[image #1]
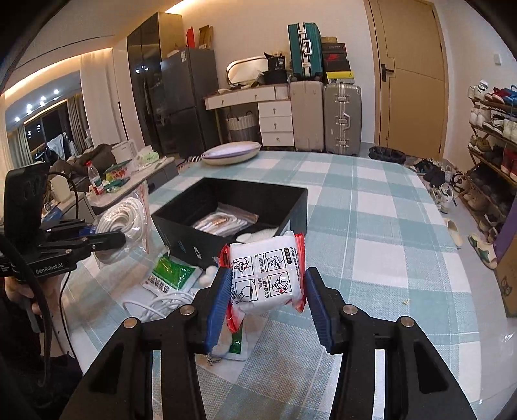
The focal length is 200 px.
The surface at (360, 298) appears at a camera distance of 19.1 centimetres.
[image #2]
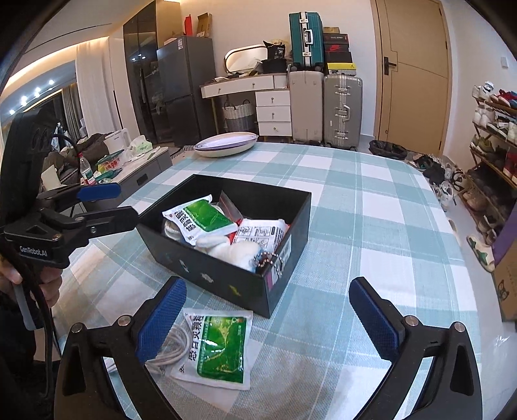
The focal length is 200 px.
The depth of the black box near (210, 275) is 17.1 centimetres.
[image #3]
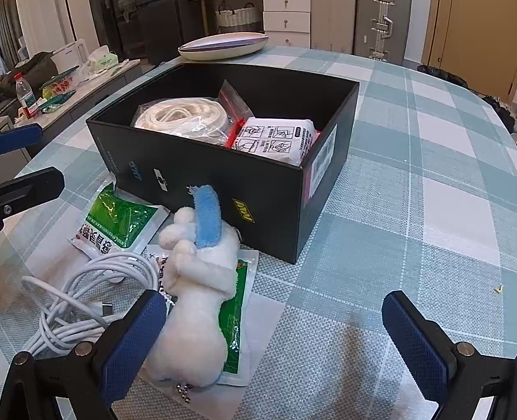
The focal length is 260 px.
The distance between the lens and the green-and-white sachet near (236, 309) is 13.2 centimetres.
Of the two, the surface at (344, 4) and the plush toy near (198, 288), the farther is the surface at (344, 4).
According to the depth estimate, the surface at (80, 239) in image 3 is 18.1 centimetres from the camera.
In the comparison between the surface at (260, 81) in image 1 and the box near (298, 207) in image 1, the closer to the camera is the box near (298, 207) in image 1.
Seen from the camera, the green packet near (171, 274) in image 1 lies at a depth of 22.7 centimetres.
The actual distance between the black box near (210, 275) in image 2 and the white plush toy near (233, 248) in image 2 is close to 3.4 centimetres.
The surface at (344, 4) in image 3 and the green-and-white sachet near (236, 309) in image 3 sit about 185.4 centimetres from each other.
